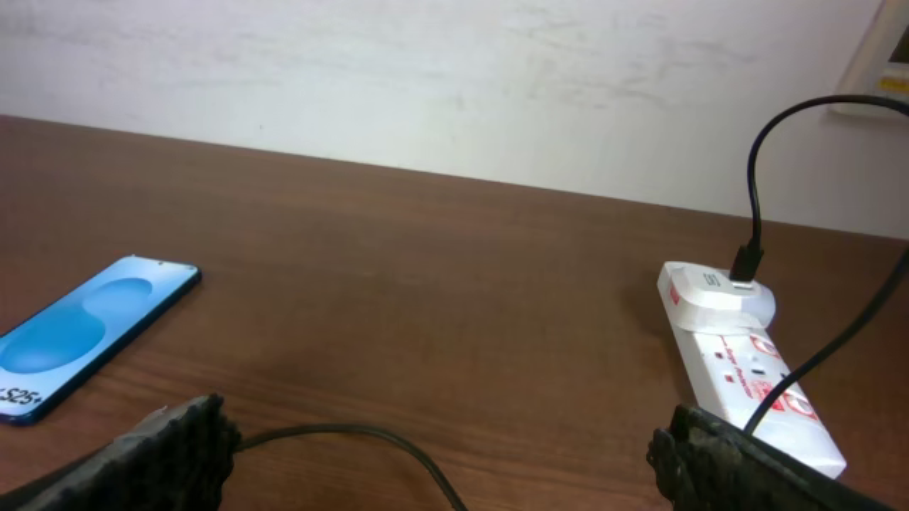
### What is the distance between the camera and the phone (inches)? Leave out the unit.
12.0

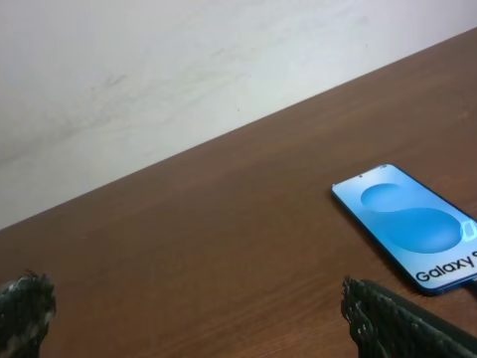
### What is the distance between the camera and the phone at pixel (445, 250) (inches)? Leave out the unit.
10.0

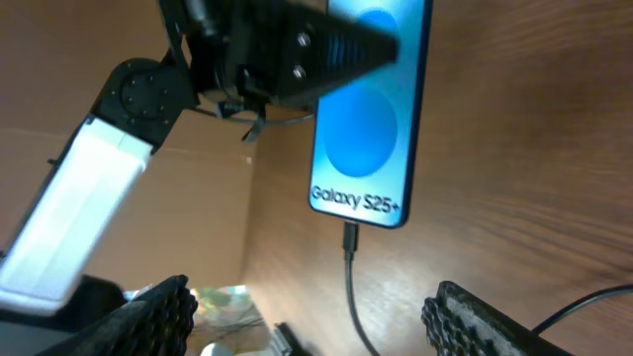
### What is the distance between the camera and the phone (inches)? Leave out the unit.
7.8

